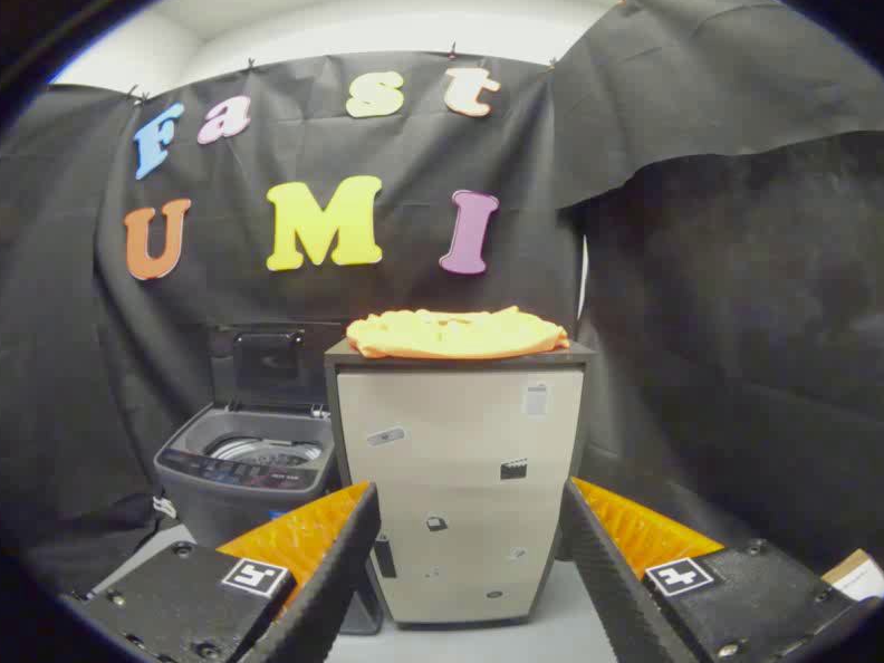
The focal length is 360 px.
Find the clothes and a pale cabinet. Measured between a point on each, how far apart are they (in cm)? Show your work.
Clothes: at (455, 333), depth ≈ 54.4 cm
Pale cabinet: at (461, 488), depth ≈ 50.9 cm
Gap in the image plane ≈ 27.1 cm
Depth gap = 54.4 - 50.9 = 3.5 cm
Straight-line distance = √(gap in the image plane² + depth gap²) = √(27.1² + 3.5²) = 27.3 cm
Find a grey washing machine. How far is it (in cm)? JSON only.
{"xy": [248, 474], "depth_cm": 50.0}
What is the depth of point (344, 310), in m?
1.04
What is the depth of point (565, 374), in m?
0.49
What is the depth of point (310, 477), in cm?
54.0
